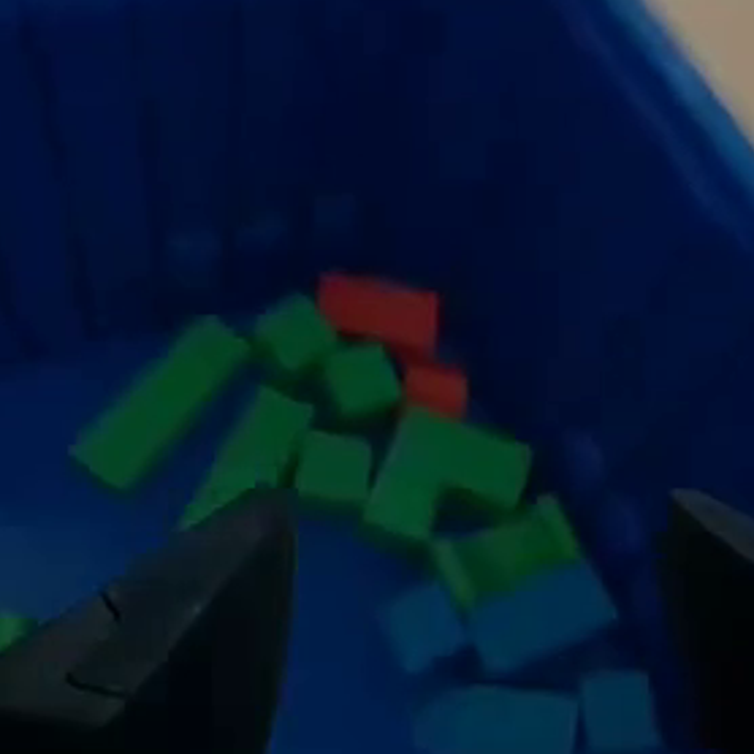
The estimated width of the green block near (123, 446) is 3.1 cm.
The true width of the small pale blue block near (617, 698) is 2.7 cm.
The longest side of the green block near (123, 446) is approximately 8.8 cm.
In camera coordinates, the green block near (123, 446) has a depth of 37.0 cm.
